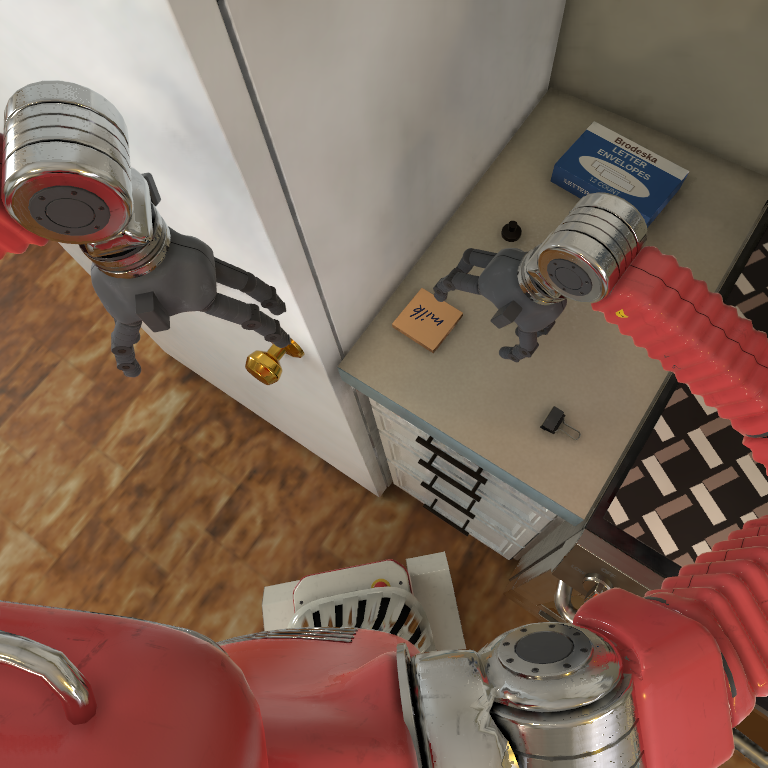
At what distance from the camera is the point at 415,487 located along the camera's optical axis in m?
1.549

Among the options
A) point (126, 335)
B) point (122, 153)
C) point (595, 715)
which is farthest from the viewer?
point (126, 335)

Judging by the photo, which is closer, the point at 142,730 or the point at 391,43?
the point at 142,730

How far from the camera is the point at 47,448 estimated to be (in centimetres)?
188.0

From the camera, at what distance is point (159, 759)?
0.553 feet

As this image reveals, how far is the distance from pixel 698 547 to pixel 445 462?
1.536ft

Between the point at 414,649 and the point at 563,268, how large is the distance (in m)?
0.362

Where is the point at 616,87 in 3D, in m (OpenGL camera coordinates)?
(0.379, 0.483, -0.992)

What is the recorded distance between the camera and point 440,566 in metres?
1.541

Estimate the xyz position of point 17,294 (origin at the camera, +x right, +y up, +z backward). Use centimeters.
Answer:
(-126.8, 31.0, -210.5)

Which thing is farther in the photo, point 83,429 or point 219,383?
point 83,429

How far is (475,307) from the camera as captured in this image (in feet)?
3.008

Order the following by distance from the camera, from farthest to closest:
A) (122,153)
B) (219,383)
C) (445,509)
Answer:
(219,383) > (445,509) > (122,153)

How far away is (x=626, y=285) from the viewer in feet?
1.683

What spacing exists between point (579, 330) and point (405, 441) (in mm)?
410

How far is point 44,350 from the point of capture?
2012 millimetres

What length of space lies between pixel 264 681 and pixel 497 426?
52.1 cm

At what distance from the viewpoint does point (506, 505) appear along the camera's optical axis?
1.099m

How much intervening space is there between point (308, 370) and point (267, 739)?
0.663 meters

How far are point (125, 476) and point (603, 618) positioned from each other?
169.4cm

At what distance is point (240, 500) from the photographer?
5.807 feet

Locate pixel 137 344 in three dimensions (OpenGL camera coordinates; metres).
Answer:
(-0.807, 0.129, -1.992)
